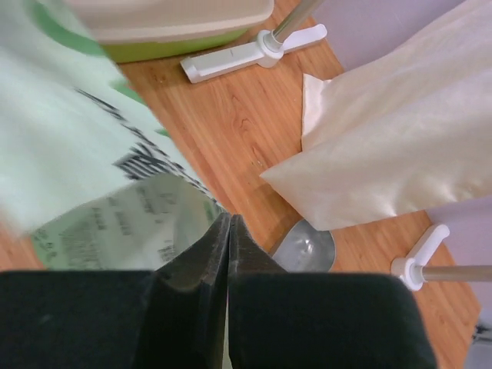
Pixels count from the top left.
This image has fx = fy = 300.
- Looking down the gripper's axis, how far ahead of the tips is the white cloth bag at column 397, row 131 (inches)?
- 4.9 inches.
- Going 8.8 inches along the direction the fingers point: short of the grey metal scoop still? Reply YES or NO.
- NO.
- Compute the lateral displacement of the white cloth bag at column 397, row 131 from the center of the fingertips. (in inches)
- Right 5.6 inches.
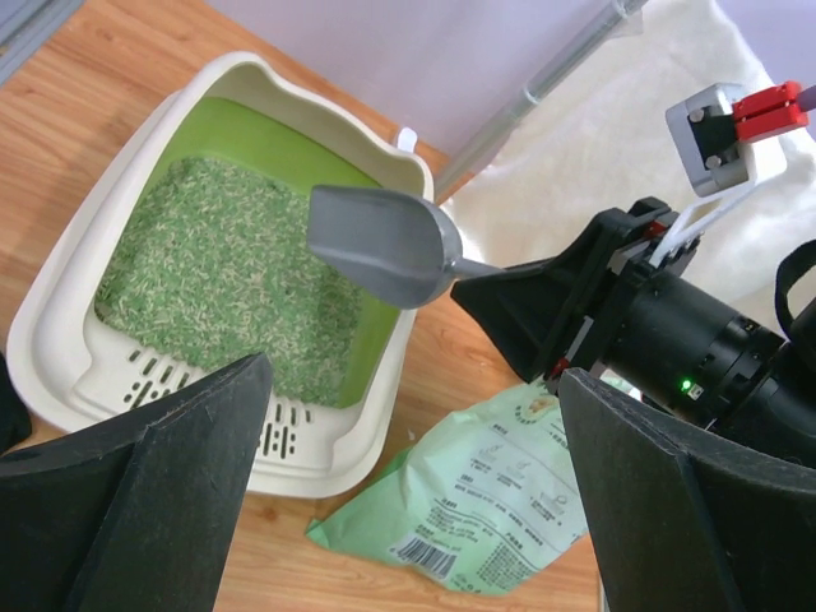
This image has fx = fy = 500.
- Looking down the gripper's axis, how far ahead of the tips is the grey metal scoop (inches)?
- 7.3 inches.
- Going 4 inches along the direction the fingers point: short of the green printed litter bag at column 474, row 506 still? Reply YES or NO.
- NO.
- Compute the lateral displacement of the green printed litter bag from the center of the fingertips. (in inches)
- Right 2.0 inches.
